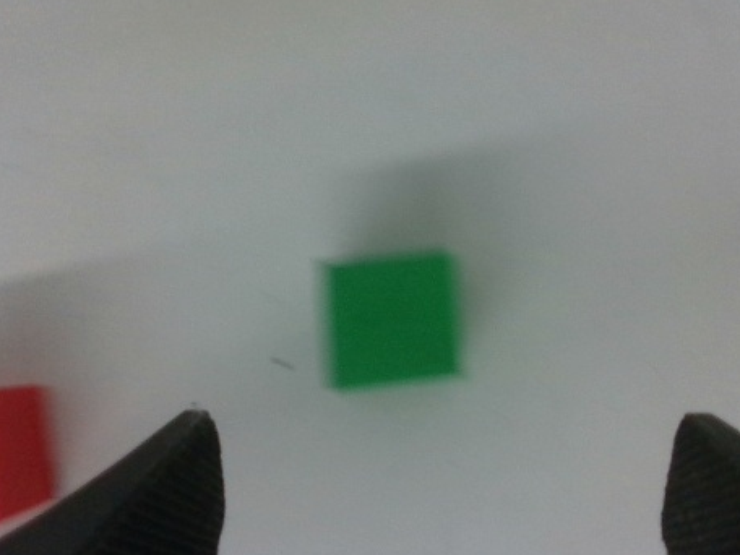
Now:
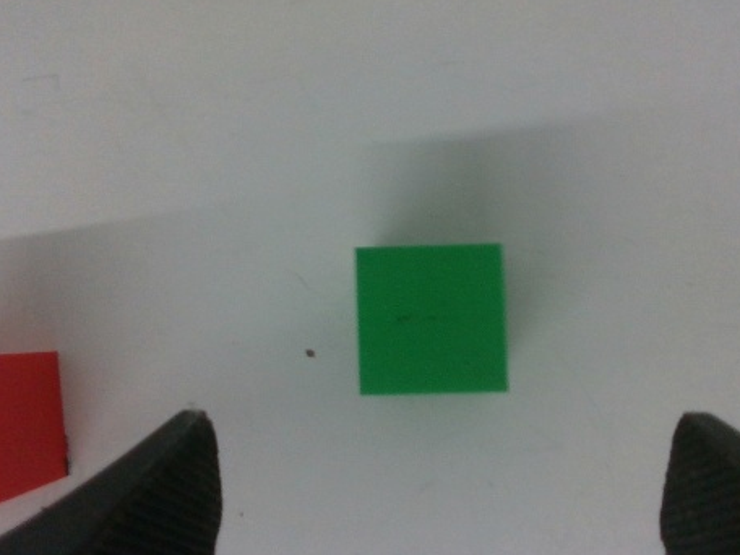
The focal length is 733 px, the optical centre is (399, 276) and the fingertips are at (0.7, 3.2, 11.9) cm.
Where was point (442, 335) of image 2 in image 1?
[402, 334]
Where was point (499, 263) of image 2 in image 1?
[453, 270]
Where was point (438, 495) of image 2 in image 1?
[409, 479]
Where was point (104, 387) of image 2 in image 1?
[86, 412]
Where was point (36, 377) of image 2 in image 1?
[21, 408]
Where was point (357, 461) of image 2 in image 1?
[331, 455]
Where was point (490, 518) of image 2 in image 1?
[458, 496]
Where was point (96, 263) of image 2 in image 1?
[75, 298]
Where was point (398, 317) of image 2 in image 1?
[360, 322]
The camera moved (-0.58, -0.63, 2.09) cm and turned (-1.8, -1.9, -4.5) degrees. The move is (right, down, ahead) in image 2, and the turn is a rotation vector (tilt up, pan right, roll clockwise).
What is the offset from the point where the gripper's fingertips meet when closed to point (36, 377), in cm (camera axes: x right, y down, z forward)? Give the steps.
Same point in image 1: (21, 408)
Lens distortion: small
With the camera's turn undone = (21, 408) rotated by (1.8, 1.9, 4.5) degrees = (45, 354)
Parallax in y = 354 − 377 = -23 px
Pixels from centre = 354 − 276 = 78 px
Depth = (focal length × move down − pixels from centre × move ahead) ÷ parallax = (733 × (-0.63) − 78 × 2.09) ÷ (-23) = (-461.79 − 163.02) ÷ (-23) = -624.81 ÷ (-23) = 27.2 cm
Right of the camera = (x − centre x) × depth ÷ focal length = (36 − 399) × 27.2 ÷ 733 = -13.5 cm
Down from the camera = (y − centre y) × depth ÷ focal length = (377 − 276) × 27.2 ÷ 733 = 3.7 cm
From the fingertips = (right, down, depth) − fingertips = (-13.5, 3.7, 27.2) − (0.7, 3.2, 11.9) = (-14.2, 0.5, 15.3) cm
Is that point where the fingertips would close? no
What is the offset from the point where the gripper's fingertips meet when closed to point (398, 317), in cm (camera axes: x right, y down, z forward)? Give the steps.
Same point in image 1: (360, 322)
Lens distortion: small
With the camera's turn undone = (360, 322) rotated by (1.8, 1.9, 4.5) degrees = (382, 297)
Parallax in y = 297 − 317 = -20 px
Pixels from centre = 297 − 276 = 21 px
Depth = (focal length × move down − pixels from centre × move ahead) ÷ parallax = (733 × (-0.63) − 21 × 2.09) ÷ (-20) = (-461.79 − 43.89) ÷ (-20) = -505.68 ÷ (-20) = 25.3 cm
Right of the camera = (x − centre x) × depth ÷ focal length = (398 − 399) × 25.3 ÷ 733 = 0.0 cm
Down from the camera = (y − centre y) × depth ÷ focal length = (317 − 276) × 25.3 ÷ 733 = 1.4 cm
From the fingertips = (right, down, depth) − fingertips = (0.0, 1.4, 25.3) − (0.7, 3.2, 11.9) = (-0.7, -1.8, 13.4) cm
Is that point where the fingertips would close? no
